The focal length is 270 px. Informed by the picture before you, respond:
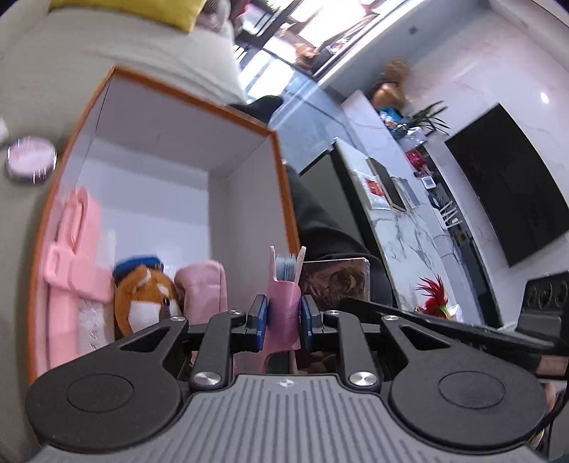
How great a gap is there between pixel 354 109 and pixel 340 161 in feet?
6.615

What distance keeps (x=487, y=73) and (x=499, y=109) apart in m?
0.438

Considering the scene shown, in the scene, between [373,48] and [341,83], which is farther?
[341,83]

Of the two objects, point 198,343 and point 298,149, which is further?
point 298,149

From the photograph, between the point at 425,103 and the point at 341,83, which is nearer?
the point at 425,103

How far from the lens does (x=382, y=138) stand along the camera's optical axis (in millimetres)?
2183

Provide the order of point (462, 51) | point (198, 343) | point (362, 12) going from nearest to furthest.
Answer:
point (198, 343)
point (462, 51)
point (362, 12)

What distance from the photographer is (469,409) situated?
4.0 cm

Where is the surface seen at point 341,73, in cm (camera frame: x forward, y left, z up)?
(236.9, -55.9, 170.1)

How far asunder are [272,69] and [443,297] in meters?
2.318

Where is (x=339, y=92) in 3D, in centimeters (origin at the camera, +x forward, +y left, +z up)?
(257.3, -56.5, 156.8)

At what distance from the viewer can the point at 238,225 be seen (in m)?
0.342

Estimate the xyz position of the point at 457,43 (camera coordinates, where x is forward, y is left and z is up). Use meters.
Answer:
(1.681, -1.681, 1.899)

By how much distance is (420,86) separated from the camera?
2061 mm

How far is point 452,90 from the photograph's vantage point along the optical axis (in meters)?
1.810

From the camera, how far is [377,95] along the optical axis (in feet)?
7.295

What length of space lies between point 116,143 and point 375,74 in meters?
2.862

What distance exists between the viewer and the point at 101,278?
0.164 metres

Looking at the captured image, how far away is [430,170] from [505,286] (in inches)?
47.23

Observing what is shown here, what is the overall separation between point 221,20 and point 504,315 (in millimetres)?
2460

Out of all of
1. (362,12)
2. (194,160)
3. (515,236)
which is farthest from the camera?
(362,12)

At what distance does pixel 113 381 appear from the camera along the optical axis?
4.8 centimetres

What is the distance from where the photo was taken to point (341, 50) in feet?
7.675
